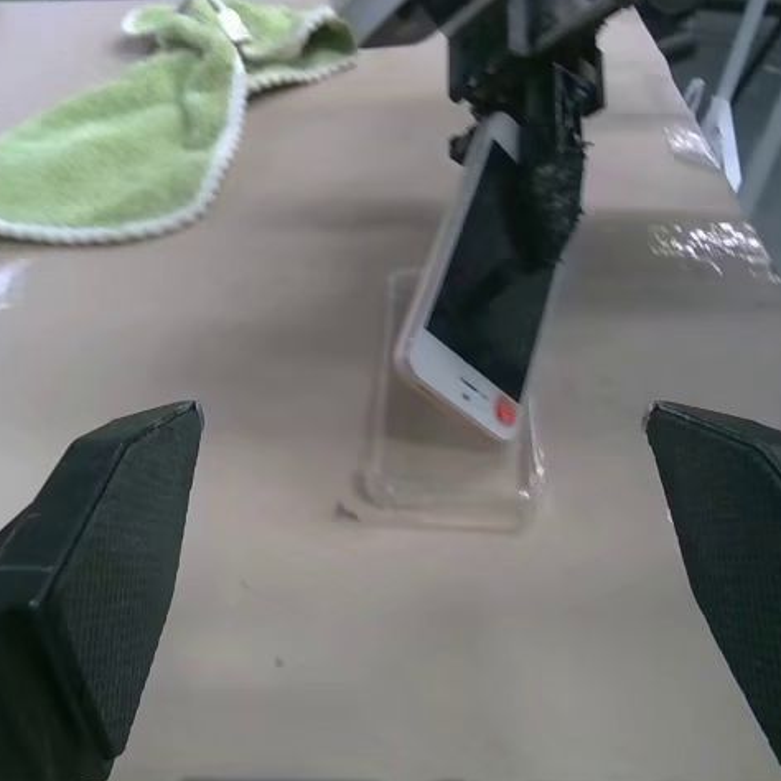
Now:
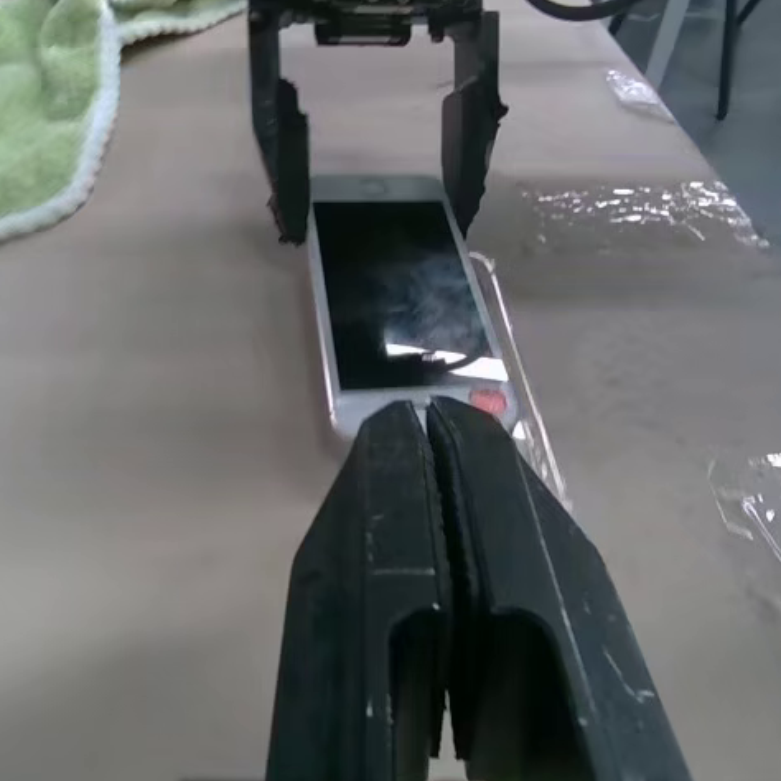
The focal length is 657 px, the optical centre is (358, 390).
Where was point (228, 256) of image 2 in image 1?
[309, 261]
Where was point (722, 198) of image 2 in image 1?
[747, 238]
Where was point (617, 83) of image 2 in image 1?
[674, 134]
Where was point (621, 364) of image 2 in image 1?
[619, 367]
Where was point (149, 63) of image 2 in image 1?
[275, 105]
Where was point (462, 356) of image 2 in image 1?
moved
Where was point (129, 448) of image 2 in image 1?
[214, 394]
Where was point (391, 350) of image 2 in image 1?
moved
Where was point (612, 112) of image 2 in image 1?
[666, 159]
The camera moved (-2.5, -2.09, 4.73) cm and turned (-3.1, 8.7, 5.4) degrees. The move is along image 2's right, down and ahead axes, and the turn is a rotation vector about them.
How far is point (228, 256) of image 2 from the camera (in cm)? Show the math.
Same point in image 1: (309, 261)
Lens distortion: small
Without the rotation = (309, 261) rotated by (3.1, -8.7, -5.4) degrees = (191, 230)
Shift in x = 191 - 228 = -37 px
Pixels from centre = 191 - 358 = -167 px
Depth = (focal length * move right - pixels from centre * move ahead) / shift = (657 * (-2.5) - (-167) * 4.73) / (-37) = (-1642.5 - (-789.91)) / (-37) = -852.59 / (-37) = 23.0 cm
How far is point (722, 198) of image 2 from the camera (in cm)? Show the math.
Same point in image 1: (747, 238)
Lens distortion: small
Without the rotation = (747, 238) rotated by (3.1, -8.7, -5.4) degrees = (611, 183)
Shift in x = 611 - 722 = -111 px
Pixels from centre = 611 - 358 = 253 px
Depth = (focal length * move right - pixels from centre * move ahead) / shift = (657 * (-2.5) - 253 * 4.73) / (-111) = (-1642.5 - 1196.69) / (-111) = -2839.19 / (-111) = 25.6 cm
